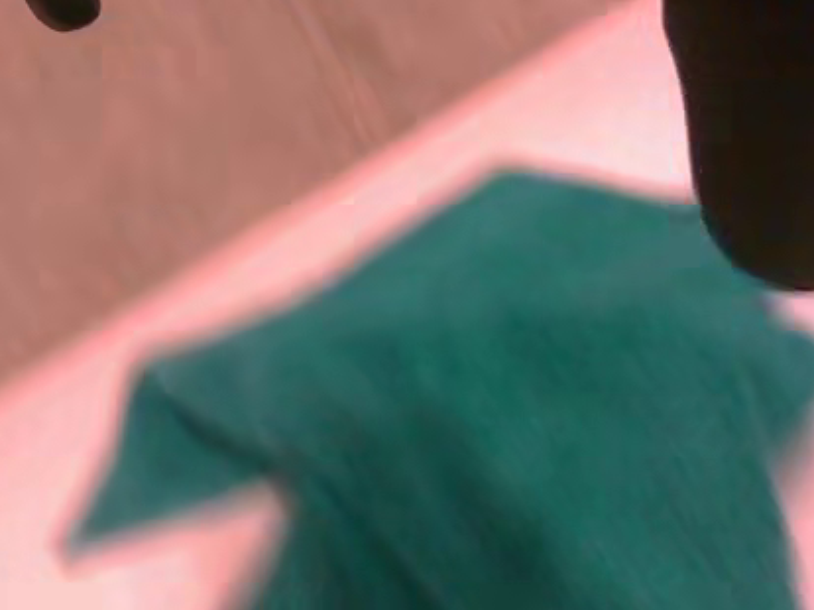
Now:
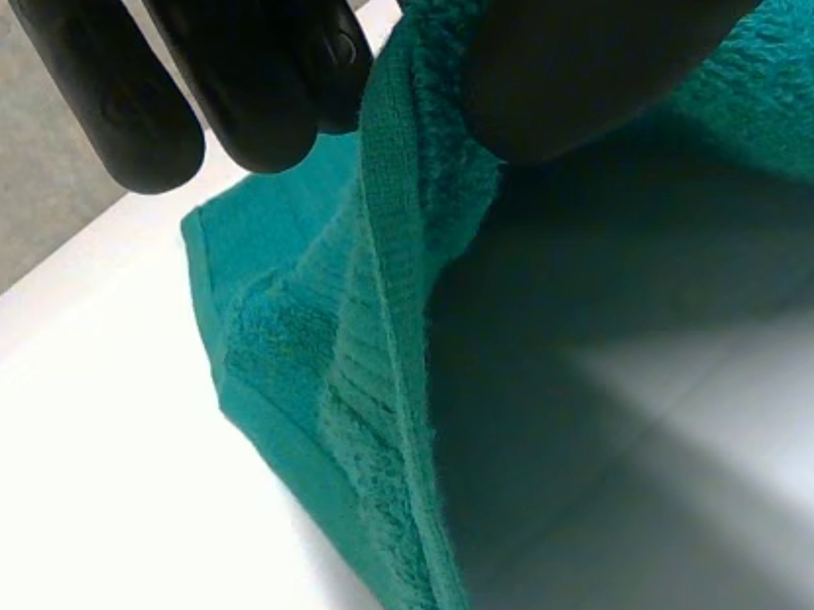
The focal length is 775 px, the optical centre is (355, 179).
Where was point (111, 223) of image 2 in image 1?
[69, 378]
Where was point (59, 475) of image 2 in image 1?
out of view
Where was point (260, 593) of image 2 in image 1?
out of view
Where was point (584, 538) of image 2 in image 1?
out of view
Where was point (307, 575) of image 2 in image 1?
out of view
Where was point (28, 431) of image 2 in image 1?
out of view
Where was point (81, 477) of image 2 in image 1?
out of view
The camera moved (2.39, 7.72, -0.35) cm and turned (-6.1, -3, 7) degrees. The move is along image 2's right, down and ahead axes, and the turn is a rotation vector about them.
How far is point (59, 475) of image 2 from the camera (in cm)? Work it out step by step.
Match in image 1: out of view, so can't triangulate
Depth by eye ≈ 33.7 cm
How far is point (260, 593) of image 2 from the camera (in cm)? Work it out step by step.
Match in image 1: out of view, so can't triangulate
Depth by eye ≈ 21.3 cm
